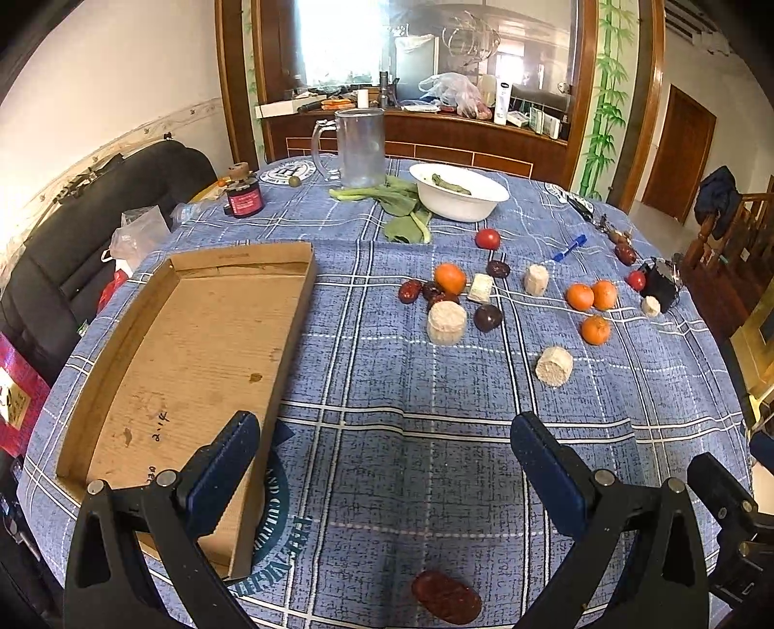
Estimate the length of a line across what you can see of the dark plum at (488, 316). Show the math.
Actual size ~ 2.9 cm
Edges: (474, 324), (501, 310)
Size in the image = sqrt((501 - 474)**2 + (324 - 310)**2) = 30 px
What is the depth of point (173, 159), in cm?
88.5
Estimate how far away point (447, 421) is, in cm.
21.0
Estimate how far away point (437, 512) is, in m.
0.164
